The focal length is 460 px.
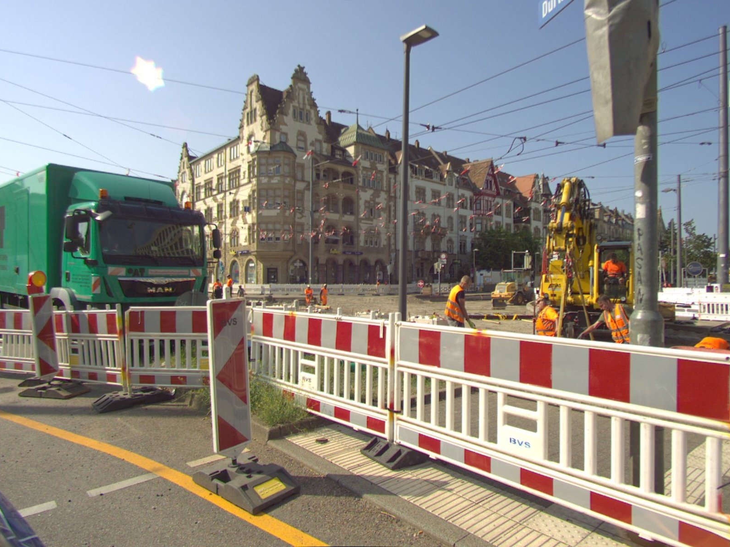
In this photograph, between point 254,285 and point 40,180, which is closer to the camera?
point 40,180

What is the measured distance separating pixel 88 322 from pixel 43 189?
4.38 m

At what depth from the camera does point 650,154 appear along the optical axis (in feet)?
8.00

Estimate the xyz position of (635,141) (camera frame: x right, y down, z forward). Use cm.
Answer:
(146, -69, 250)

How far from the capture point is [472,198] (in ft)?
247

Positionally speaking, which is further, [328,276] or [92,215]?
[328,276]

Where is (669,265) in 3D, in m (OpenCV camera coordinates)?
(1.57, -0.04, 2.41)

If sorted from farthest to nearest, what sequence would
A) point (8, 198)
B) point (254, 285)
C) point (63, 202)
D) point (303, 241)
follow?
point (303, 241) → point (254, 285) → point (8, 198) → point (63, 202)

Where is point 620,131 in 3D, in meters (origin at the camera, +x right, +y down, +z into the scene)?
(1.23, -0.67, 2.23)

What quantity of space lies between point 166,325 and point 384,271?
5338 cm

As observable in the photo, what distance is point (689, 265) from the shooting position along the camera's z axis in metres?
33.8

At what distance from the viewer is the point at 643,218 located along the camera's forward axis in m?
2.47

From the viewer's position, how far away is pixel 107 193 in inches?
319

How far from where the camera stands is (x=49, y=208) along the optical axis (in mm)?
8429

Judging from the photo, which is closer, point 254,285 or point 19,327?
point 19,327

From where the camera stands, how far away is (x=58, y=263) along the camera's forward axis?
8411 mm

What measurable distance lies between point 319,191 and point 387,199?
34.9 feet

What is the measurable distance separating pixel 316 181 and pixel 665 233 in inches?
2013

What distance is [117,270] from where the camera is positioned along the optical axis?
25.1 feet

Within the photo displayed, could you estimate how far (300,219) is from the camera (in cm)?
5202

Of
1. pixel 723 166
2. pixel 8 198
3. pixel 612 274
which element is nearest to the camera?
pixel 8 198

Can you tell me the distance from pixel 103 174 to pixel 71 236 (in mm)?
1262

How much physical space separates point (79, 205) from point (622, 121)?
8.51 meters
